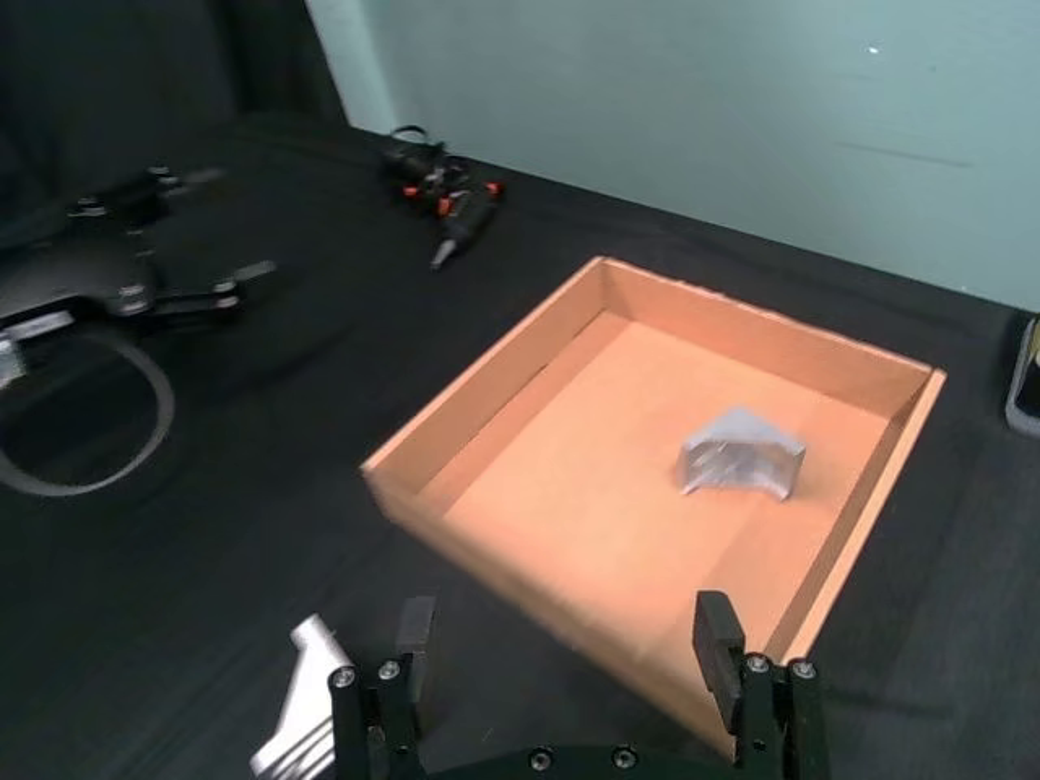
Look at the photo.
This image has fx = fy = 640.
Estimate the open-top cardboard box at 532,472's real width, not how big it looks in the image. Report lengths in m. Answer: About 0.20 meters.
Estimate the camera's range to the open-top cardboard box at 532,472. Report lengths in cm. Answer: About 34 centimeters.
